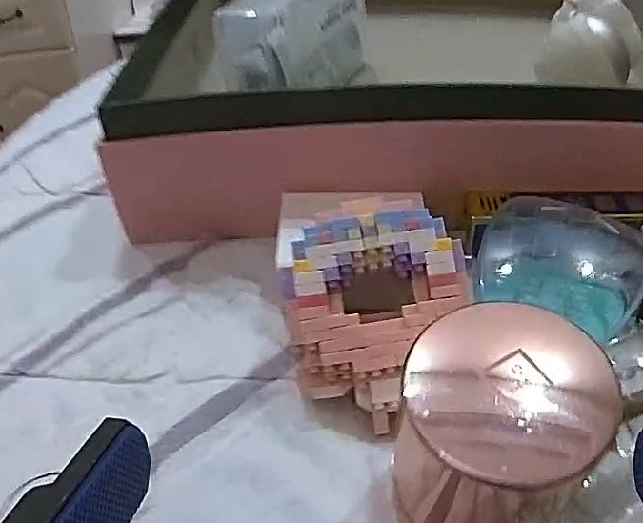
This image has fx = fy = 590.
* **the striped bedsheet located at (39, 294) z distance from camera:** 20 cm
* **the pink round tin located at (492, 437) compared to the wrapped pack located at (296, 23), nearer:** the pink round tin
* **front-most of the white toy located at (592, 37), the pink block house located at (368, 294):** the pink block house
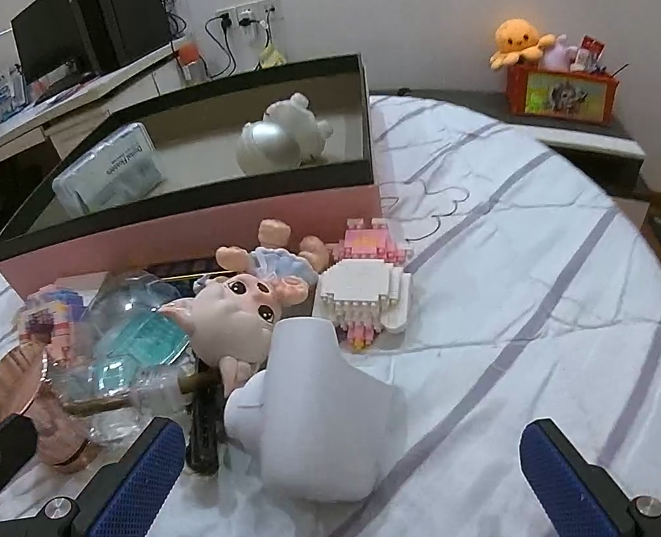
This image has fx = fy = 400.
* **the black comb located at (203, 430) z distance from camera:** 14 cm
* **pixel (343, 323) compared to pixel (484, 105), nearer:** pixel (343, 323)
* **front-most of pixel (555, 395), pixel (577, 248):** pixel (555, 395)
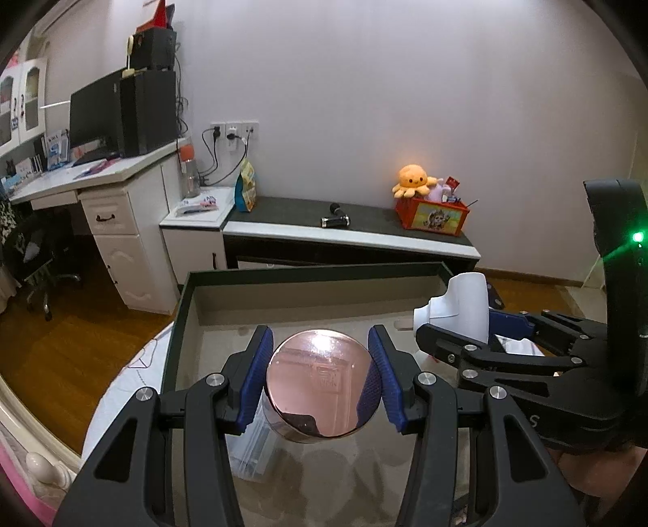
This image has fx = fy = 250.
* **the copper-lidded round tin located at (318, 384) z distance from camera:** 8 cm
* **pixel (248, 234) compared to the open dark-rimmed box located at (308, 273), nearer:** the open dark-rimmed box located at (308, 273)
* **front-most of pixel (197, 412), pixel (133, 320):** pixel (197, 412)
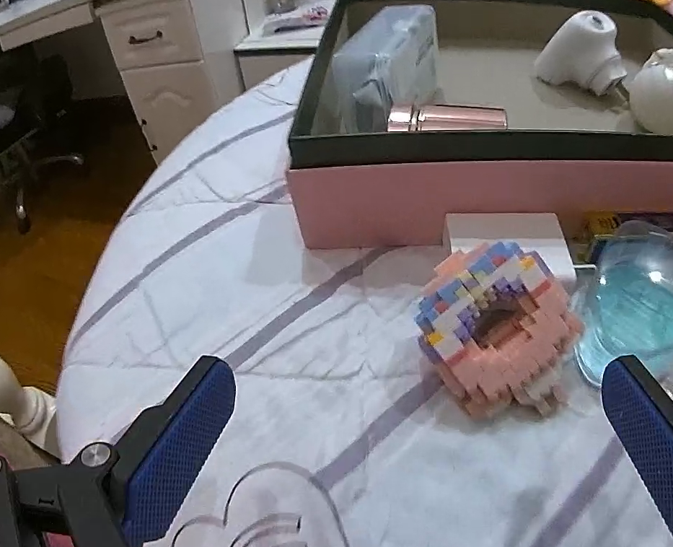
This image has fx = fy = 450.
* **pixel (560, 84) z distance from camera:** 27 cm
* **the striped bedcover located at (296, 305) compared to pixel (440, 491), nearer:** pixel (440, 491)
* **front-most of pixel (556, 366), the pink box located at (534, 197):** pixel (556, 366)
